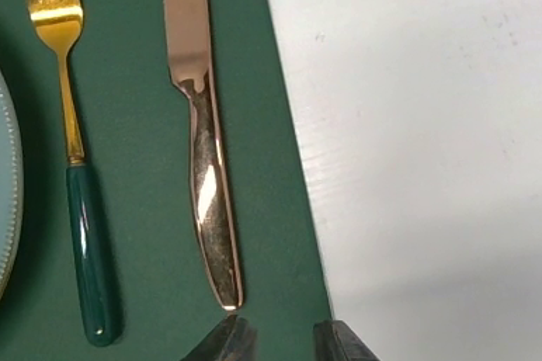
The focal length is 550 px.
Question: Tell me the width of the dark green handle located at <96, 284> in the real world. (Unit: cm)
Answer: 1.5cm

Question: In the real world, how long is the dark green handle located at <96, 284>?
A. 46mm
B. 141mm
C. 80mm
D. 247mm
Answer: C.

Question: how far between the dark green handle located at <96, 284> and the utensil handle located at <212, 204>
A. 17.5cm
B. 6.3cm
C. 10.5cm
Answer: B.

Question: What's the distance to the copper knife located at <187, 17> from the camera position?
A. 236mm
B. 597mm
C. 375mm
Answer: A.

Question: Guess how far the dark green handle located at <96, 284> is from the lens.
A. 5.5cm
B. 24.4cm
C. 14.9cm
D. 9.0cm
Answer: B.

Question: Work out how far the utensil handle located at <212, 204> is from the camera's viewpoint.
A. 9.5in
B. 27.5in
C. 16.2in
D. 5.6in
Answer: A.

